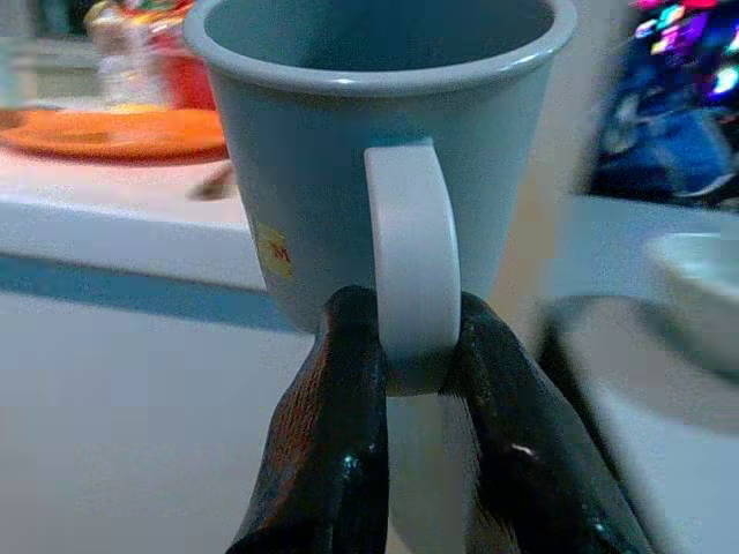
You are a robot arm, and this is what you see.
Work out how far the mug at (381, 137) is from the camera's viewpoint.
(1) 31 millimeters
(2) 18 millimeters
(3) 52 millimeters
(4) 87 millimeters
4
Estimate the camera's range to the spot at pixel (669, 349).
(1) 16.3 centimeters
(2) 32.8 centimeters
2
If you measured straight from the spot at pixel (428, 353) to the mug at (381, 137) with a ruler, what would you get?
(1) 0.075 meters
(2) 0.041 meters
2
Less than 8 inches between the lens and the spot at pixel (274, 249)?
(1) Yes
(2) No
1
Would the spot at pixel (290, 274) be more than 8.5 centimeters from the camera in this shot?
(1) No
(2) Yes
2
